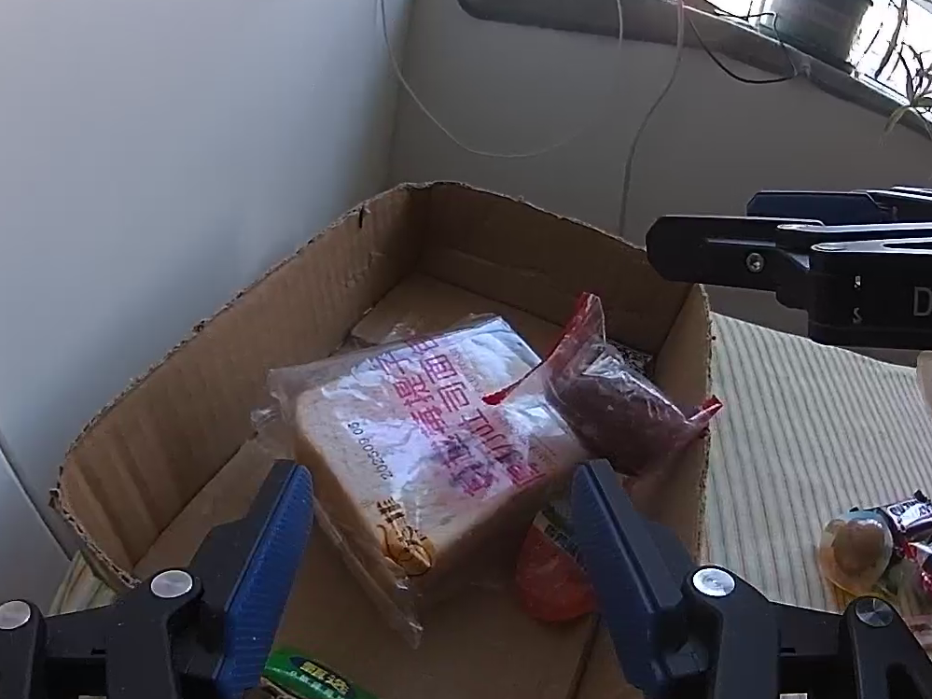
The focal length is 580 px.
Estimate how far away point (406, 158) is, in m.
0.701
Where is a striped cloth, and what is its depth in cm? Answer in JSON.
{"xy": [818, 429], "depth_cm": 29.0}
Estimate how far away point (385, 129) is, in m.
0.623
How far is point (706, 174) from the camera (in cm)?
63.7
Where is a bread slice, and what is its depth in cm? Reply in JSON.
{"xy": [430, 484], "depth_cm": 17.6}
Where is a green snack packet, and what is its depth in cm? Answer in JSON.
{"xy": [305, 678], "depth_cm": 13.3}
